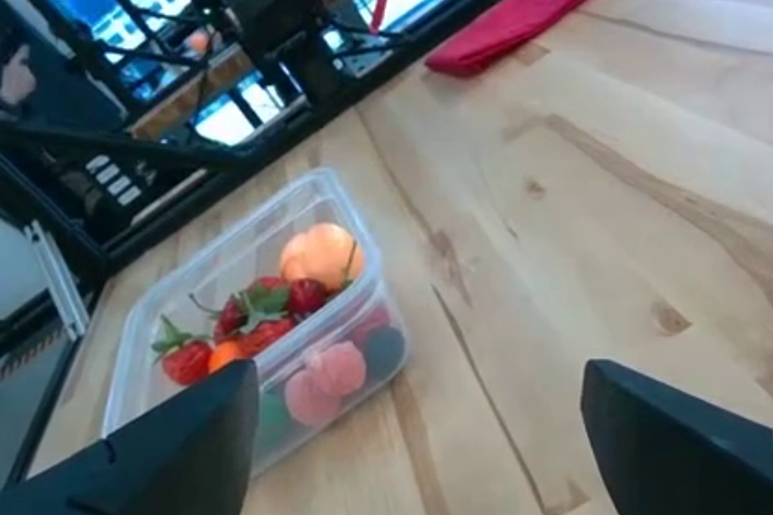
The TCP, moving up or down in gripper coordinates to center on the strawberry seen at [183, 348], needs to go 11cm down.
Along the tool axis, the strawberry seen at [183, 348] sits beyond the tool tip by 23cm.
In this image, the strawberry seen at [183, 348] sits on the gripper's left.
